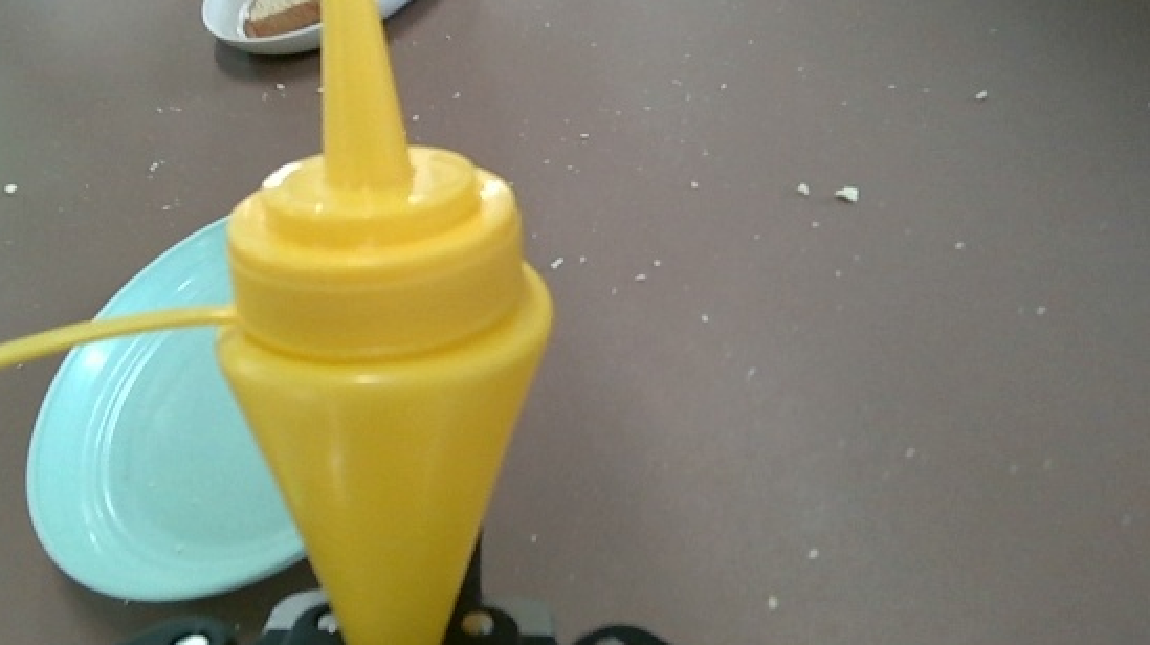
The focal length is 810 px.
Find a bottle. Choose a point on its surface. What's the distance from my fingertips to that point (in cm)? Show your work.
Where the fingertips would meet: pixel (431, 564), depth ≈ 16.4 cm
Bottle: pixel (380, 359), depth ≈ 9.1 cm
Ahead = object depth − fingertip depth = 9.1 − 16.4 = -7.3 cm
Right of the fingertips ≈ -0.1 cm
Down from the fingertips ≈ -5.0 cm
Straight-line distance = √(ahead² + right² + down²) = √((-7.3)² + (-0.1)² + (-5.0)²) = 8.8 cm
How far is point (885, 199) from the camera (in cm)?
32.2
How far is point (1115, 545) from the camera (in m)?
0.223
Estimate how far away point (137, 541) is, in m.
0.319
